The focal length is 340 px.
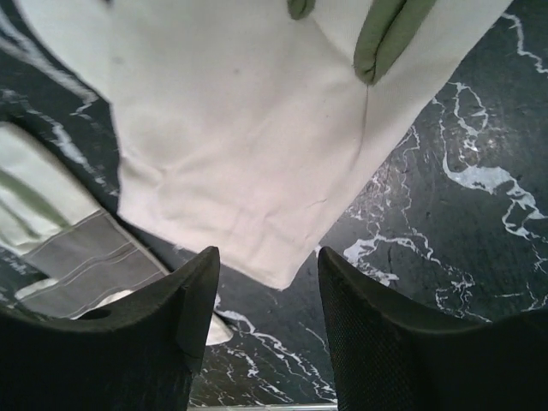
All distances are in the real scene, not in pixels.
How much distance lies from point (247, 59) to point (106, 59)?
71 millimetres

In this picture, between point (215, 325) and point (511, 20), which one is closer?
point (511, 20)

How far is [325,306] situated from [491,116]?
111 millimetres

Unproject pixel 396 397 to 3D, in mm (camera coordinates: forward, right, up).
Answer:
(62, 23, -35)

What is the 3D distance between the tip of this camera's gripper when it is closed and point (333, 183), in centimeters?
6.2

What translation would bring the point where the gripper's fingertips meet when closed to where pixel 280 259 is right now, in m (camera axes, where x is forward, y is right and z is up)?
(0.080, 0.006, -0.014)

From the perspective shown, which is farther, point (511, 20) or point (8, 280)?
point (8, 280)

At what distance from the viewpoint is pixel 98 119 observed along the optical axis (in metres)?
0.195

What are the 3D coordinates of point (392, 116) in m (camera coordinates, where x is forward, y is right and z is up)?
(0.156, 0.055, 0.043)

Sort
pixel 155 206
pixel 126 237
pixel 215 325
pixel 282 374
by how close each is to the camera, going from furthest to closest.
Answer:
pixel 282 374, pixel 215 325, pixel 126 237, pixel 155 206

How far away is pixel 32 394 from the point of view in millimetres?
38

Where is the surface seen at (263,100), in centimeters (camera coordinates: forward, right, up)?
(16.4, -0.6, 5.3)

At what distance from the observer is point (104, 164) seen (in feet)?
0.710

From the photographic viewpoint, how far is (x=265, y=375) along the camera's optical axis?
0.361m

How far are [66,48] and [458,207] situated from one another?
0.218 m

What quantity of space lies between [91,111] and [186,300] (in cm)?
15.5

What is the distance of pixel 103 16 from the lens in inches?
5.96

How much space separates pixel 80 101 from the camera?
19.0cm

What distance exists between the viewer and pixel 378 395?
6.7 centimetres

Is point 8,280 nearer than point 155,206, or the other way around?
point 155,206

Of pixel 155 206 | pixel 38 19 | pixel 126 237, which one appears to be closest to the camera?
pixel 38 19

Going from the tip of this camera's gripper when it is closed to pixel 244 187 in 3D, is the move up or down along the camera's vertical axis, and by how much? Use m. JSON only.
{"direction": "up", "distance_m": 0.033}

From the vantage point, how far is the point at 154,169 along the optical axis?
0.191 m

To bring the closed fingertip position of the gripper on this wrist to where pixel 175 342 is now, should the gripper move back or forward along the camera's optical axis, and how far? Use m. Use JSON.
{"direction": "back", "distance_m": 0.069}

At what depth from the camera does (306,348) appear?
307 mm

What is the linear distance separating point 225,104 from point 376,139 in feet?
0.252

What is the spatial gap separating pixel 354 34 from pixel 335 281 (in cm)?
10.1
